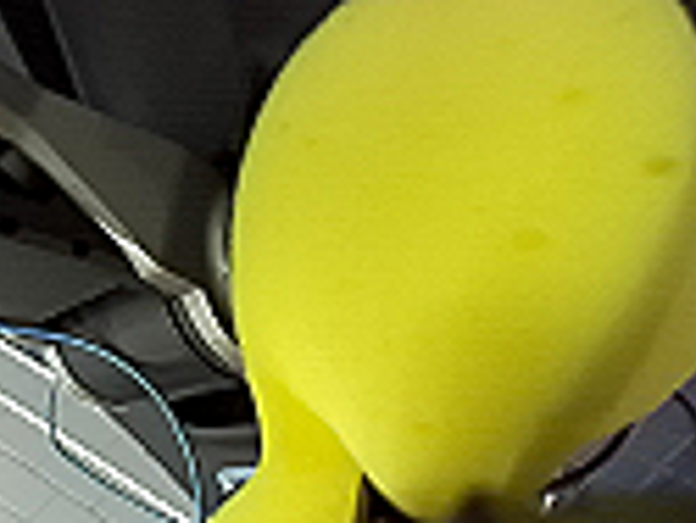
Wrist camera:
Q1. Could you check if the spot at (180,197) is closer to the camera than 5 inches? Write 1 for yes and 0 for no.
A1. 0

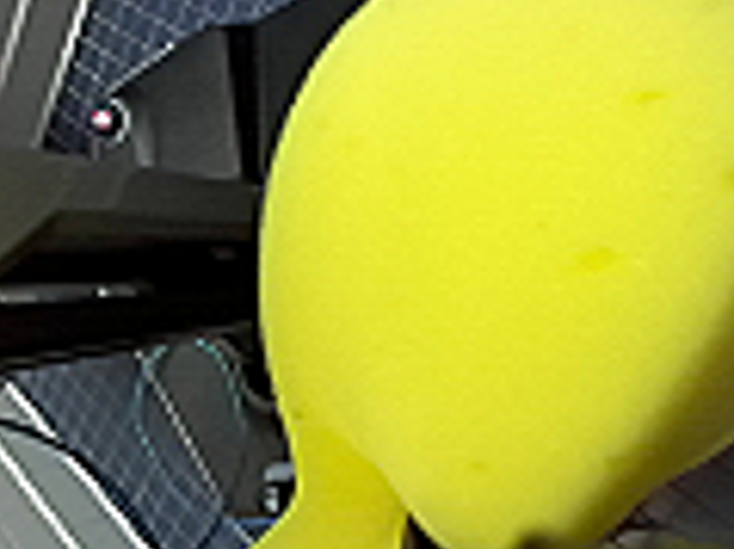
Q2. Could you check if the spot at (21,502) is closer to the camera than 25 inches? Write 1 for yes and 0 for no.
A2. 0

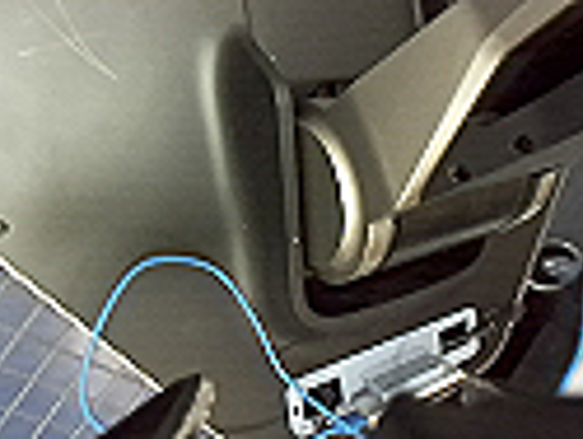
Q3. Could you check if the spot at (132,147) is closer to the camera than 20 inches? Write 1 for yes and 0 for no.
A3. 1

